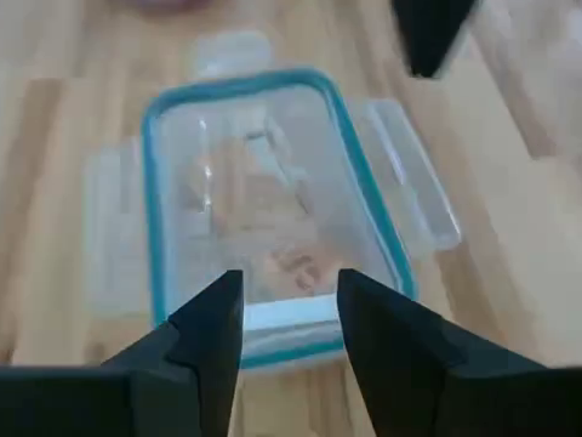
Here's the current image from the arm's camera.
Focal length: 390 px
Operator: how far is the lid at column 264, row 206 in front of gripper along the direction its pointing
(in cm)
Robot: approx. 16.7cm
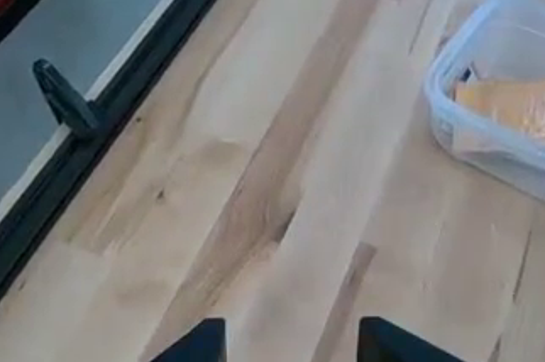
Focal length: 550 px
Operator: how far is the container at column 520, row 41 in front of gripper along the direction its pointing
(in cm)
Robot: approx. 34.5cm
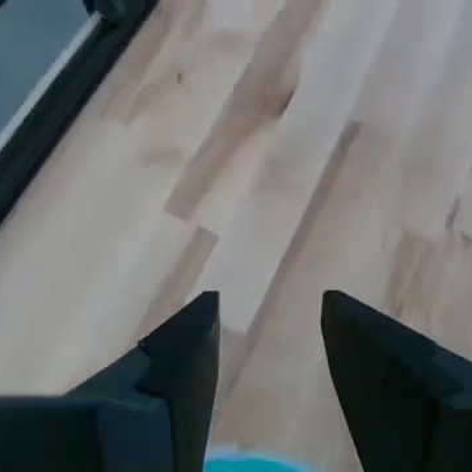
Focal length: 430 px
Operator: how far is the white strip at column 59, row 63 in front of gripper along the direction its pointing
(in cm)
Robot: approx. 26.0cm
